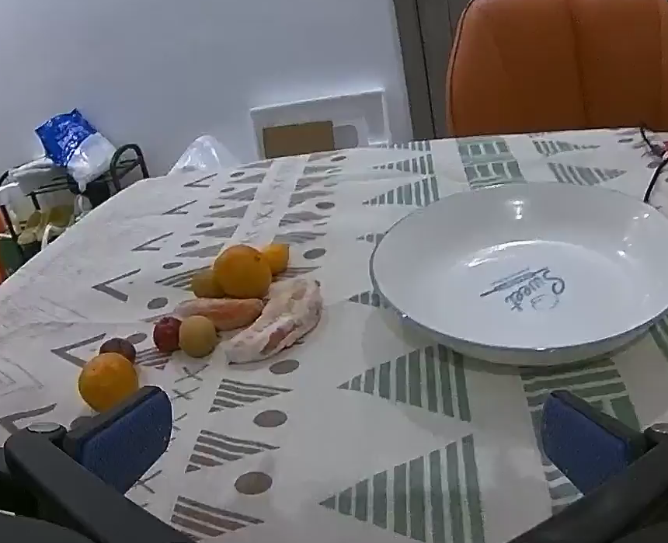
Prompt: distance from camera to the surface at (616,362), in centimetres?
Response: 30

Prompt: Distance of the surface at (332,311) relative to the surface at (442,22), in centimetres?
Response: 156

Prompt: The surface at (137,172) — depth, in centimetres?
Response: 209

